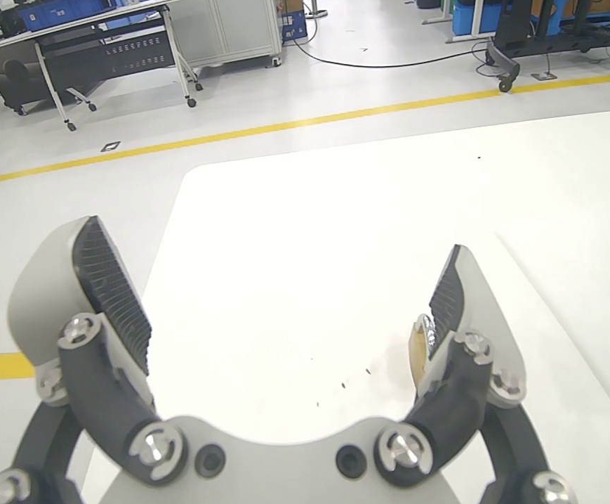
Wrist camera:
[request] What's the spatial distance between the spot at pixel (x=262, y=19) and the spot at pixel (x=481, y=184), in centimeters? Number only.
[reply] 278.8
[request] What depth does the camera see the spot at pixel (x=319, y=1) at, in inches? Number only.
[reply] 159.1
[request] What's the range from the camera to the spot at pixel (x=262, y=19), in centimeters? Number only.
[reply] 250.3
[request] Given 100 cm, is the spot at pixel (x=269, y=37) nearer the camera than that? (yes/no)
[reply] no
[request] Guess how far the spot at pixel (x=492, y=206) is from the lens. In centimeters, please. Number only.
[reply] 38.8
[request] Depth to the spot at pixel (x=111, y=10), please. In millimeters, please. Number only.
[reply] 2062
